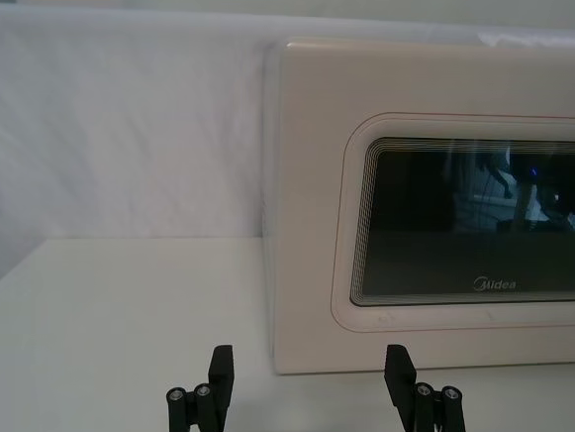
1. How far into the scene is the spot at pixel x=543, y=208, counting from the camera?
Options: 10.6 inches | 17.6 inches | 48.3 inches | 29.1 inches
10.6 inches
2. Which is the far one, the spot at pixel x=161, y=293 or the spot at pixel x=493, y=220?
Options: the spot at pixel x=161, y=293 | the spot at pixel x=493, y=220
the spot at pixel x=161, y=293
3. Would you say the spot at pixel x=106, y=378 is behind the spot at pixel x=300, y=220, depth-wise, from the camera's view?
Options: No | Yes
Yes
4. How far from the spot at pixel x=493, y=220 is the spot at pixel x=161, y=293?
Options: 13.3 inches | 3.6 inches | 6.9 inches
13.3 inches
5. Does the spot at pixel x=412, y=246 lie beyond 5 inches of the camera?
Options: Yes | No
Yes
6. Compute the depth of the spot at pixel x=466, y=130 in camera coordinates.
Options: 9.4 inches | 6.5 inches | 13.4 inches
9.4 inches
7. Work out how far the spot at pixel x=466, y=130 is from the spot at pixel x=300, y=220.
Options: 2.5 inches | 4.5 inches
4.5 inches
